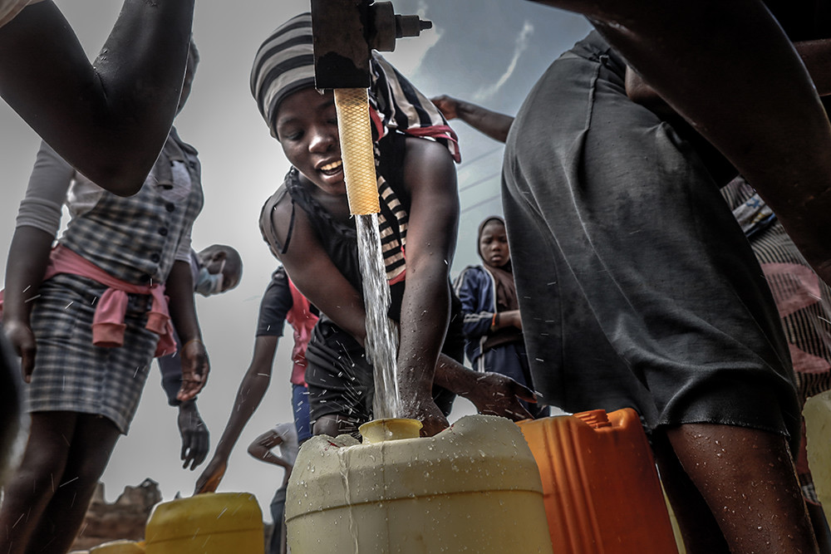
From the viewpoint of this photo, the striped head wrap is 1.9m away.
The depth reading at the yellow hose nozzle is 1.2m.
